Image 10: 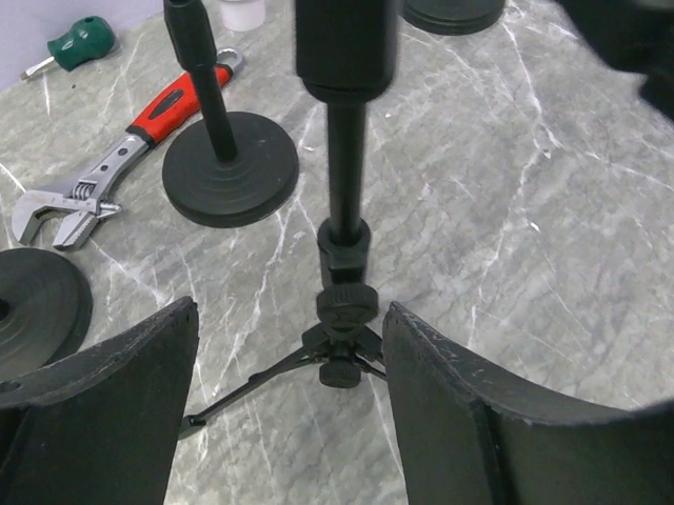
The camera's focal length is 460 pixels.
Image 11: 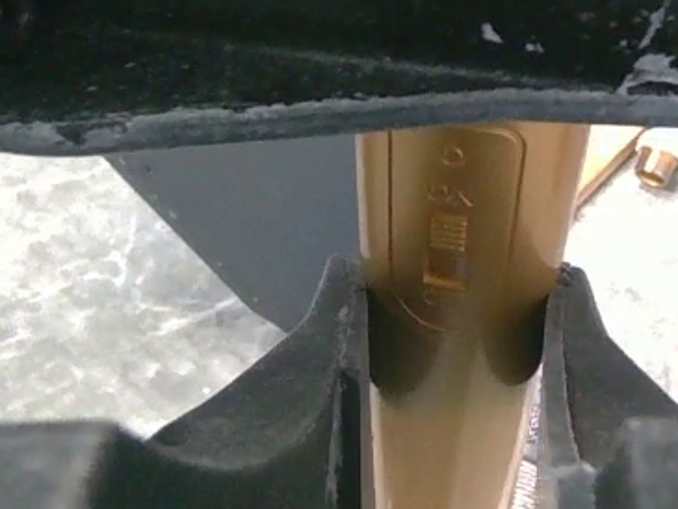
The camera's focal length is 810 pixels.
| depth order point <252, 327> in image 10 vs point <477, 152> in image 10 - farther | point <477, 152> in image 10 |
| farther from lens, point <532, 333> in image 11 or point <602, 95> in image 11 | point <532, 333> in image 11 |
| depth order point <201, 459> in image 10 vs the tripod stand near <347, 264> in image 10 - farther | point <201, 459> in image 10 |
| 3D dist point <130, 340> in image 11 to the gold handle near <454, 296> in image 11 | 374 millimetres |
